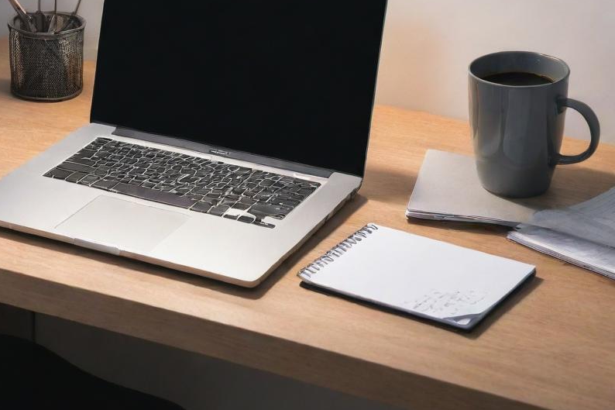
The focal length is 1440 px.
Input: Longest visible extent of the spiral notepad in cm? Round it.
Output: 20 cm
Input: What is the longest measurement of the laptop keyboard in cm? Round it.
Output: 27 cm
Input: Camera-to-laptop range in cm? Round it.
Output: 160 cm
